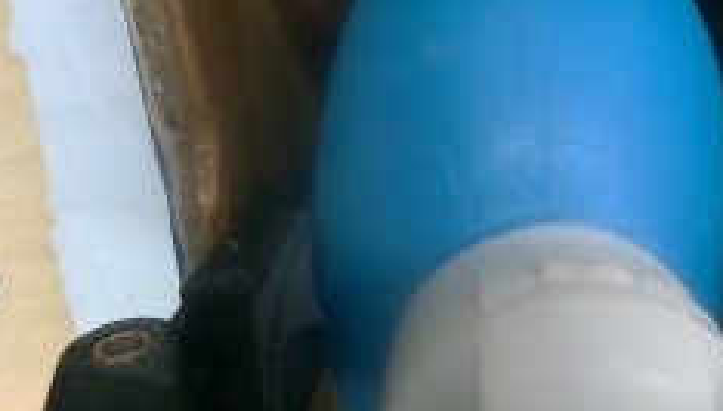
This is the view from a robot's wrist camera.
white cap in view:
yep
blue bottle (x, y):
(x=529, y=91)
